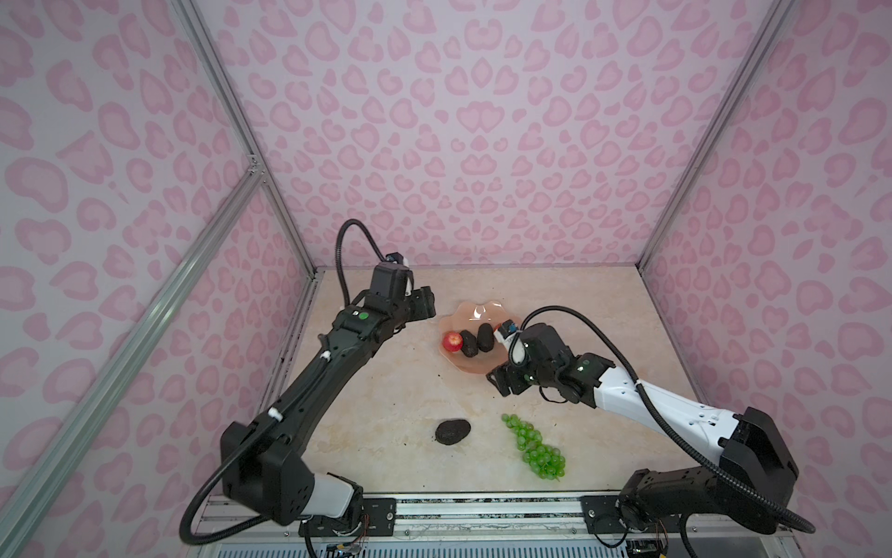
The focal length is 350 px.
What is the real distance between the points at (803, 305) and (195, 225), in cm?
128.2
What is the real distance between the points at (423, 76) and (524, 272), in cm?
66.9
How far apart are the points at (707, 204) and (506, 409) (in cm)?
78.2
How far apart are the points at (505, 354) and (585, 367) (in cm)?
41.0
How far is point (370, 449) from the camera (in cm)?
84.9
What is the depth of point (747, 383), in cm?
84.0
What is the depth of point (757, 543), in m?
0.722
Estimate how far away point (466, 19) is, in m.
0.745
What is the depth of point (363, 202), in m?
1.066
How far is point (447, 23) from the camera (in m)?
0.749
